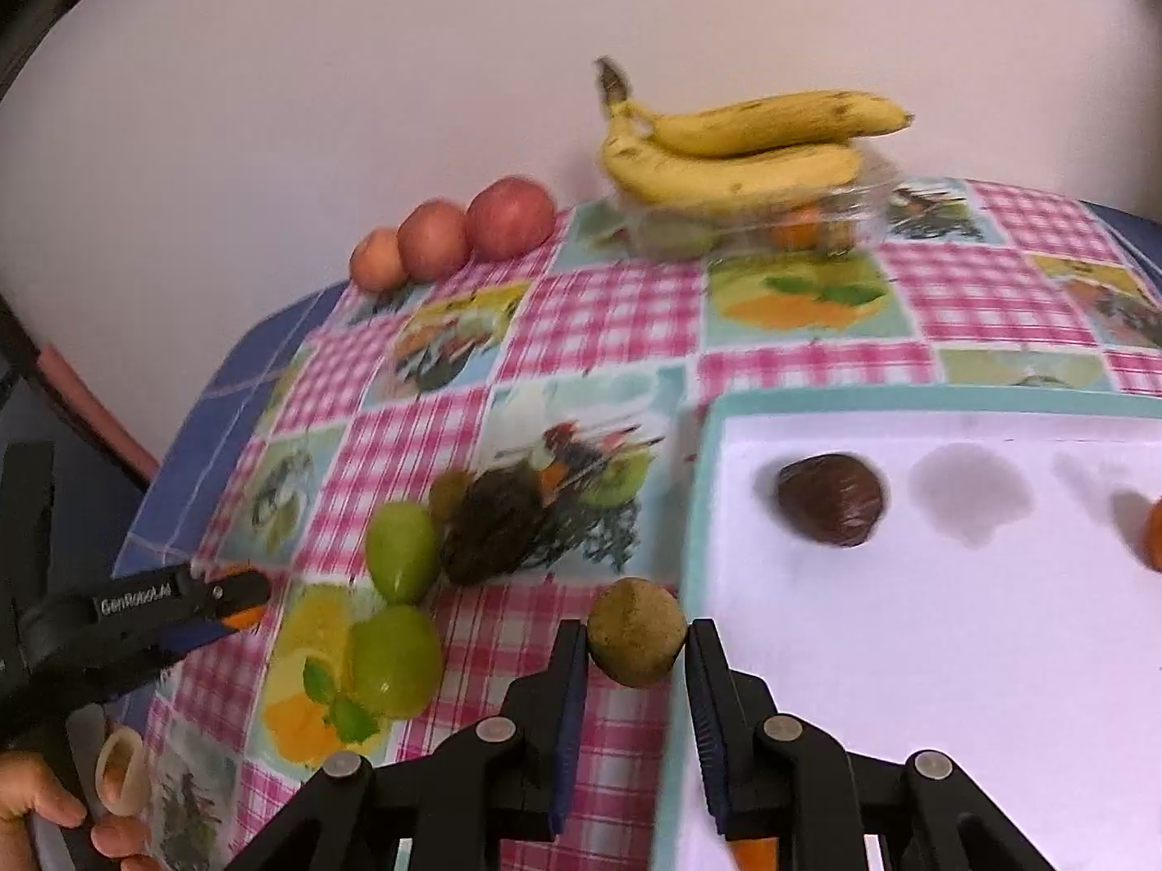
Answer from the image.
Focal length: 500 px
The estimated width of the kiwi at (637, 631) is 2.2 cm.
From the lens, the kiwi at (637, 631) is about 10.6 cm away.
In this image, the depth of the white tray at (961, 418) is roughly 17.4 cm.
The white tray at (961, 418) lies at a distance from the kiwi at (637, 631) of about 16.5 cm.
